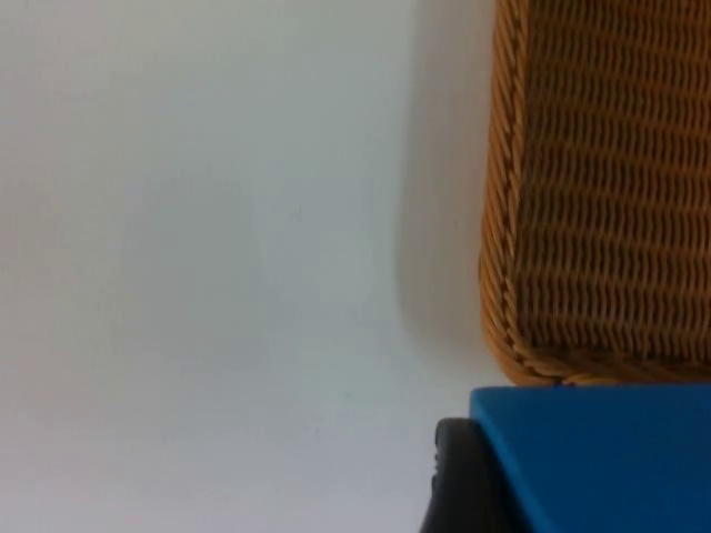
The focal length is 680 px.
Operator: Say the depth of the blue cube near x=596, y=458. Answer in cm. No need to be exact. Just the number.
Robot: 10
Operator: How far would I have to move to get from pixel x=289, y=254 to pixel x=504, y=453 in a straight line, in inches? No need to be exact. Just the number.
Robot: 10
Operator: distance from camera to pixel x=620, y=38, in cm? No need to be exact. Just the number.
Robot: 39
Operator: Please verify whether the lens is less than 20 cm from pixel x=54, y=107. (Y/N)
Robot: N
